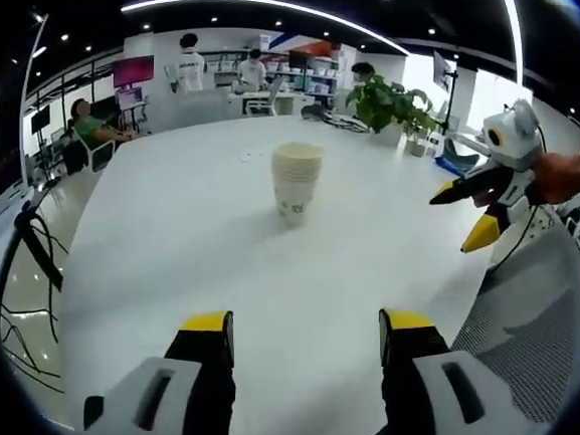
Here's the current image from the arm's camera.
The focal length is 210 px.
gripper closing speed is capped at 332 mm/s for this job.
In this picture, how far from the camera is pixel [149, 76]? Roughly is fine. 183 cm
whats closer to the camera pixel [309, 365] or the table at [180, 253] pixel [309, 365]
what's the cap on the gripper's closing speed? the closing speed is capped at 332 mm/s.
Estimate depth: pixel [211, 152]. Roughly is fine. 60 cm
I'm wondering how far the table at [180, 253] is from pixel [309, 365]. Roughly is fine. 22 cm
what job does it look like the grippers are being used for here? handling stacked paper cups
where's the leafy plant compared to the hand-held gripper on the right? the plant is behind the gripper, toward the far end of the table.
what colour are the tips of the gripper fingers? the fingertips are yellow.
